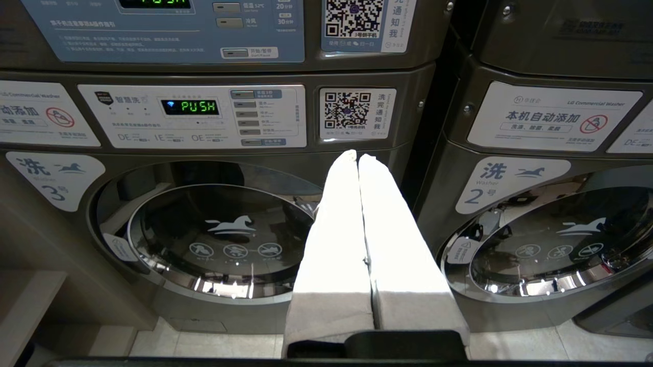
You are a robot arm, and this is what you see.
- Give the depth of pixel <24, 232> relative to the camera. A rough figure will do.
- about 711 mm
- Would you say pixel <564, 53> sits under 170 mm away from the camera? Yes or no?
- no
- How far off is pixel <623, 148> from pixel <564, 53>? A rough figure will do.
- about 223 mm
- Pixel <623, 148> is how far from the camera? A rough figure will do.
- about 501 mm
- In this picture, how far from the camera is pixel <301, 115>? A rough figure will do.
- about 458 mm
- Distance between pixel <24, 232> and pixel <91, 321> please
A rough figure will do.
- about 539 mm
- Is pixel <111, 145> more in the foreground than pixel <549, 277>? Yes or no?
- yes
